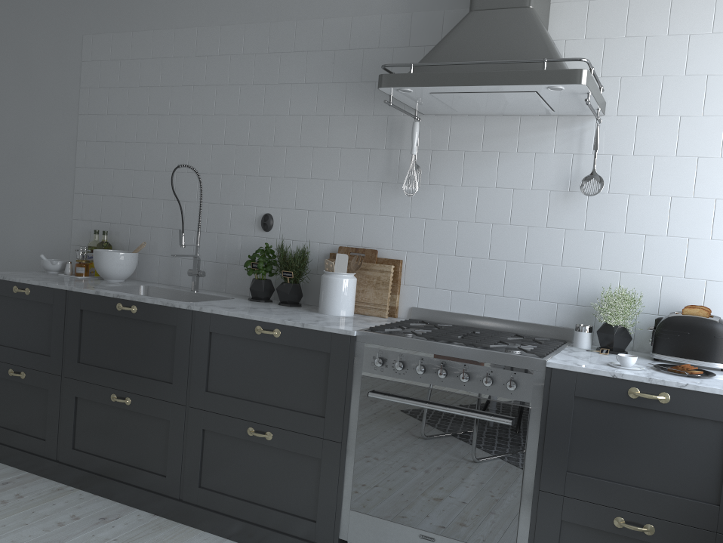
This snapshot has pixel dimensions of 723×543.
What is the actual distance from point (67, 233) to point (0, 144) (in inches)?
35.2

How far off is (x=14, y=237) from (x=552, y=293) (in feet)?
11.8

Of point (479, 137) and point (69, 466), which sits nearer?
point (479, 137)

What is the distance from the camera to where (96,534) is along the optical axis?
2995mm

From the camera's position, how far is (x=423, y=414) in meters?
2.63

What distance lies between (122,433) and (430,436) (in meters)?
1.64

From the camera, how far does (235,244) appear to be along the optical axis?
377cm

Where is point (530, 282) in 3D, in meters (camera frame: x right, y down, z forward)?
(0.77, 0.05, 3.05)

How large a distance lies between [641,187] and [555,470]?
1.26m

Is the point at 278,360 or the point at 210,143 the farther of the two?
the point at 210,143

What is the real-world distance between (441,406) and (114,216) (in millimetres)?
2593

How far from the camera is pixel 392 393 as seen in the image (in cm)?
269

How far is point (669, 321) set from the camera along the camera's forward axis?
2605 millimetres

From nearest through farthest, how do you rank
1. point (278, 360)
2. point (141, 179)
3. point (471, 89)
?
point (471, 89) < point (278, 360) < point (141, 179)

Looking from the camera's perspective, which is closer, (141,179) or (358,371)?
(358,371)

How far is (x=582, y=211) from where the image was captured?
2.94m

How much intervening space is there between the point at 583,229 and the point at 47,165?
135 inches

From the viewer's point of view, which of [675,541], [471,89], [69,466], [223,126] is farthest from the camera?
[223,126]

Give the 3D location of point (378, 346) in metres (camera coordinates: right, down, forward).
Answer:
(0.07, 0.30, 2.72)

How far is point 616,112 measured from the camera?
288 cm

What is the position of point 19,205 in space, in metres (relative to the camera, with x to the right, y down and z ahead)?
(-2.31, -0.45, 4.56)

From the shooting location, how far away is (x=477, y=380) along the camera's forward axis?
2.54 m

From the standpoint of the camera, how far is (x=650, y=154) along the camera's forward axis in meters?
2.82
